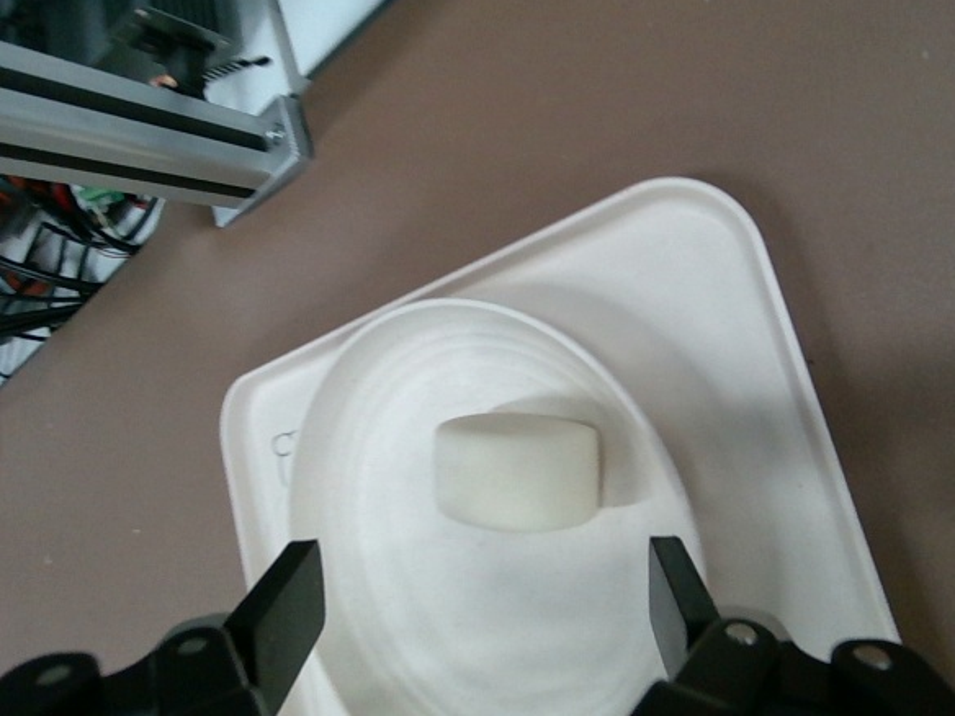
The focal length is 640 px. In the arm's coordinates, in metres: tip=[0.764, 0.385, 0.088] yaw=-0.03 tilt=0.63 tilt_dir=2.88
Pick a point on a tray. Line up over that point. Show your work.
Tray: at (656, 275)
Going straight down, the gripper lands at: (627, 490)
Error right in the image ~ 0.014 m
Error up in the image ~ 0.078 m
Image right, in the arm's axes = (cos(yaw), sin(yaw)) = (cos(-0.03), sin(-0.03)) = (1.000, -0.030)
Image up, in the arm's axes = (-sin(yaw), cos(yaw)) = (0.030, 1.000)
Move = error right * image right + error up * image up = 0.014 * (1.000, -0.030) + 0.078 * (0.030, 1.000) = (0.016, 0.078) m
New position = tip + move = (0.764, 0.385) + (0.016, 0.078) = (0.780, 0.463) m
Distance to move = sqrt(0.016**2 + 0.078**2) = 0.080 m
Lined up before the move (within 0.02 m)? 0.080 >= 0.02, so no
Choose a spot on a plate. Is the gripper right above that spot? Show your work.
Plate: at (455, 618)
Going straight down, the gripper lands at: (627, 490)
Error right in the image ~ -0.083 m
Error up in the image ~ -0.068 m
Image right, in the arm's axes = (cos(yaw), sin(yaw)) = (cos(-0.03), sin(-0.03)) = (1.000, -0.030)
Image up, in the arm's axes = (-sin(yaw), cos(yaw)) = (0.030, 1.000)
Move = error right * image right + error up * image up = -0.083 * (1.000, -0.030) + (-0.068) * (0.030, 1.000) = (-0.085, -0.066) m
New position = tip + move = (0.764, 0.385) + (-0.085, -0.066) = (0.679, 0.319) m
Distance to move = sqrt((-0.085)**2 + (-0.066)**2) = 0.108 m
Lined up (within 0.02 m)? 0.108 >= 0.02, so no
